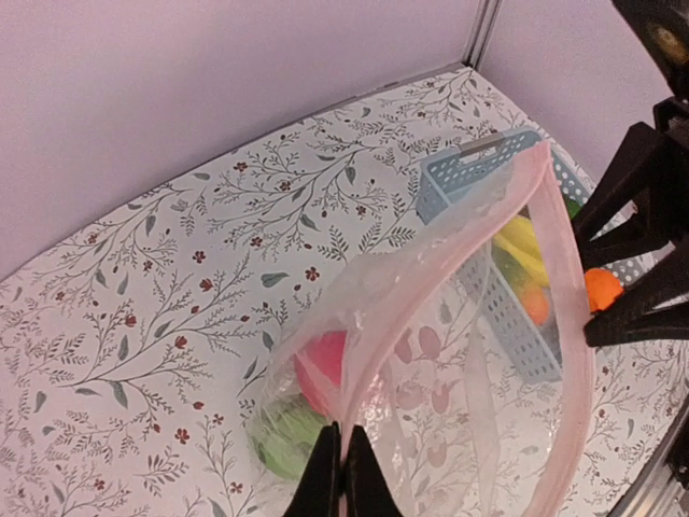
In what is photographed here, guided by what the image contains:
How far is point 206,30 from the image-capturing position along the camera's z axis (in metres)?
0.352

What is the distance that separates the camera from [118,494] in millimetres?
294

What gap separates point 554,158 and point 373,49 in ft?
1.065

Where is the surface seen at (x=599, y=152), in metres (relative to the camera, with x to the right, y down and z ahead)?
(0.468, -0.184, 0.536)

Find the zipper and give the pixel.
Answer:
[379, 343]

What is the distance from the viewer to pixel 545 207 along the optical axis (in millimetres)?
130

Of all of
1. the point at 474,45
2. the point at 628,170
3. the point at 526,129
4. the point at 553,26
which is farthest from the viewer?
the point at 474,45

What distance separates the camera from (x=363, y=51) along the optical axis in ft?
1.697

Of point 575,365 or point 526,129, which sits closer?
point 575,365

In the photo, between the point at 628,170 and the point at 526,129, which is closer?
the point at 628,170

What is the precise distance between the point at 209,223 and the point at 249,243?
0.064 metres

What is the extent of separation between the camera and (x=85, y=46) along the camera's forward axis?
276mm

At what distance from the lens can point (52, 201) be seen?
0.384 m

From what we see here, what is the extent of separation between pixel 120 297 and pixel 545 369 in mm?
495

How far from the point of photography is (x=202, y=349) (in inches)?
14.93

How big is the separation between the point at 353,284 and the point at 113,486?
36.6cm

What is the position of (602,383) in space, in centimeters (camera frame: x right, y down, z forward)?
(33.7, 16.7, 37.1)

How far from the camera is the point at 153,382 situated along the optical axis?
0.357m
